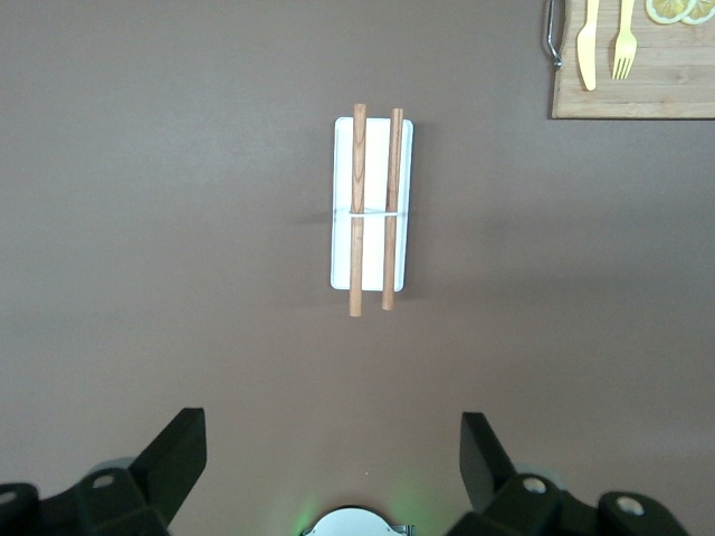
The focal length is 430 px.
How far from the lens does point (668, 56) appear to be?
55.9 cm

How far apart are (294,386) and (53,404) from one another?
1.284ft

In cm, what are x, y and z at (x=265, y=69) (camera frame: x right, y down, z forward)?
(-12.8, -27.2, 57.7)

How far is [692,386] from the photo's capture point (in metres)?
0.670

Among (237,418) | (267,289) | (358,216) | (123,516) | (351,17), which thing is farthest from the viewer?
(237,418)

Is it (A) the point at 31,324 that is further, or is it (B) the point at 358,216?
(A) the point at 31,324

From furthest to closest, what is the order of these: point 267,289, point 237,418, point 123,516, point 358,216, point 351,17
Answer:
point 237,418
point 267,289
point 351,17
point 358,216
point 123,516

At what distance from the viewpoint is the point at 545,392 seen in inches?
26.58

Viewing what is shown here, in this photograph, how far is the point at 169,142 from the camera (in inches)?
23.56

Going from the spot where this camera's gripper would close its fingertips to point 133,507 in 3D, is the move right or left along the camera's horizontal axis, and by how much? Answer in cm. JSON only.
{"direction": "left", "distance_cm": 4.2}

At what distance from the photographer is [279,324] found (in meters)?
0.656

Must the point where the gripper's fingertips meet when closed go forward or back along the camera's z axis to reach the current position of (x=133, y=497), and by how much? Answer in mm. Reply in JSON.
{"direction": "back", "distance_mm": 59}

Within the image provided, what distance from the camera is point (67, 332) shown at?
0.661 metres

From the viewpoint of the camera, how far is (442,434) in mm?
694

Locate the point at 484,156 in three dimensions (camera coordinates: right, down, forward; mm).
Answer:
(171, -161, 599)

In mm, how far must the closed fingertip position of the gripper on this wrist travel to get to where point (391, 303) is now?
395

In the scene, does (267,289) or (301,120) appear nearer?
(301,120)

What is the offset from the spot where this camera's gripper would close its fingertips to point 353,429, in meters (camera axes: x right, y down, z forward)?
(-0.002, 0.189, 0.529)

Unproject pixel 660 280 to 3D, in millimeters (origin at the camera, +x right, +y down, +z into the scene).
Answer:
(443, 12, 634)

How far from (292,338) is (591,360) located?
0.461 meters

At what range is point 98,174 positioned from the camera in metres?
0.609

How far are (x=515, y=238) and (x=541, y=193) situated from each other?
0.071m

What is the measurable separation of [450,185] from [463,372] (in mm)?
285

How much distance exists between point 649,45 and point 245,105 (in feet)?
1.760

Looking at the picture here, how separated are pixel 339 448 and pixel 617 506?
2.142 feet

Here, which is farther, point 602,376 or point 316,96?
point 602,376

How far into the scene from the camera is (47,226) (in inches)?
24.63
